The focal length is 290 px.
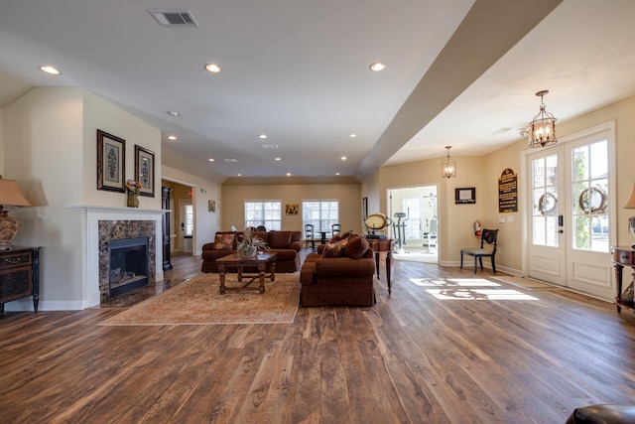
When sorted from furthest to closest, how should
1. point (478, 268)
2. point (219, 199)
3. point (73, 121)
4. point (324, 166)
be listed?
point (219, 199), point (324, 166), point (478, 268), point (73, 121)

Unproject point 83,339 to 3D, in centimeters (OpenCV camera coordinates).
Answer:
(-229, 125, 284)

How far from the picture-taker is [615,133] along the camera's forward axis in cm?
371

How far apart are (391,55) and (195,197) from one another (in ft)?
27.5

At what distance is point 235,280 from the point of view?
554 cm

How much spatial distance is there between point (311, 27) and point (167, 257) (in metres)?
6.31

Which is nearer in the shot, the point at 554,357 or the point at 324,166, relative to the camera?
the point at 554,357

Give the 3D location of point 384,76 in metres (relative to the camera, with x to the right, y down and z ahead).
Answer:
(0.82, -1.65, 3.54)

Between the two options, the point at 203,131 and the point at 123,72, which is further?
the point at 203,131

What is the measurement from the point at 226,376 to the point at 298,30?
2.96 meters

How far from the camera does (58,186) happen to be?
379cm

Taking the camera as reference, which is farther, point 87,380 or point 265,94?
point 265,94

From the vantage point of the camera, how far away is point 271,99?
4148 mm

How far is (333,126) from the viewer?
5.39 m

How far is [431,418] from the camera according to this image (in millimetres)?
1675

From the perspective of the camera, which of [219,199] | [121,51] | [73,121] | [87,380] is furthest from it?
[219,199]

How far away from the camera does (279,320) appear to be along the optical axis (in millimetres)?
3299

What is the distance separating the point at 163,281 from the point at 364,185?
7.63 meters

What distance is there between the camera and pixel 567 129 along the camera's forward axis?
4.44m

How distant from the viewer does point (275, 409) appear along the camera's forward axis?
1.76 metres

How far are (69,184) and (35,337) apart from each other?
6.21 feet

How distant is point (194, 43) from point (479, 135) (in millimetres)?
4715

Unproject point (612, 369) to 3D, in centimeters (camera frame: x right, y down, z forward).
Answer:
(222, 119, 218)
